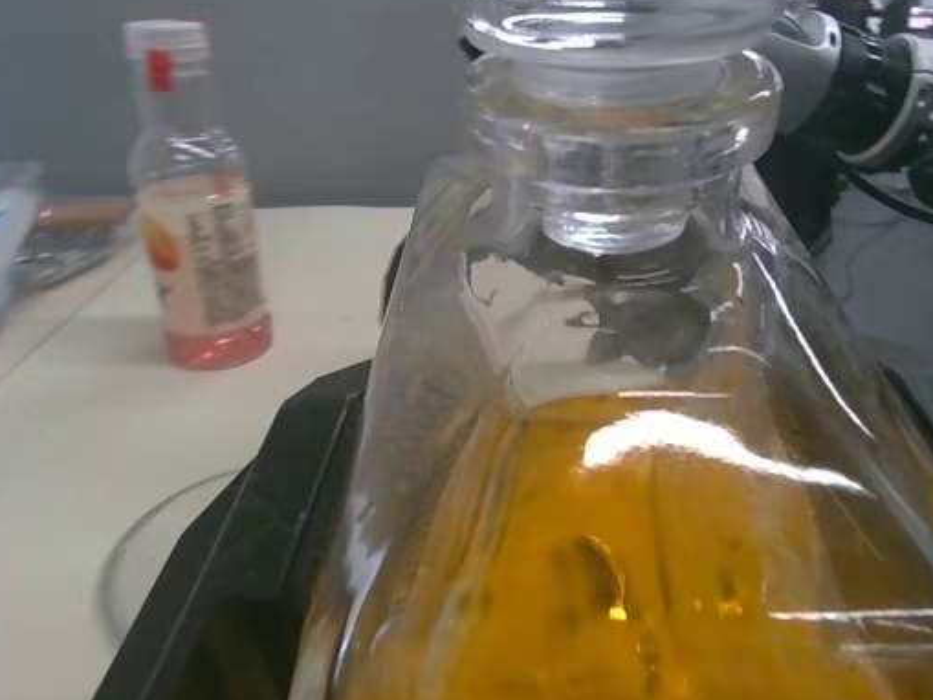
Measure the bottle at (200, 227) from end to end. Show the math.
Physical span ≈ 19.3 cm
Endpoints: (156, 21), (230, 367)
Span in pixels = √((230 − 156)² + (367 − 21)²) = 354 px
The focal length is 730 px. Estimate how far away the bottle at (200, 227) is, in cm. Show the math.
Distance from the camera = focal length × physical span ÷ span in pixels = 730 × 19.3 ÷ 354 = 39.8 cm
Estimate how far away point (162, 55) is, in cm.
37.8
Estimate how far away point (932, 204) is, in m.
0.35
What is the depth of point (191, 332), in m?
0.41
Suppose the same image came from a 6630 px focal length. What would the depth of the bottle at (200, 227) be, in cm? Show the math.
Distance from the camera = focal length × physical span ÷ span in pixels = 6630 × 19.3 ÷ 354 = 361.5 cm
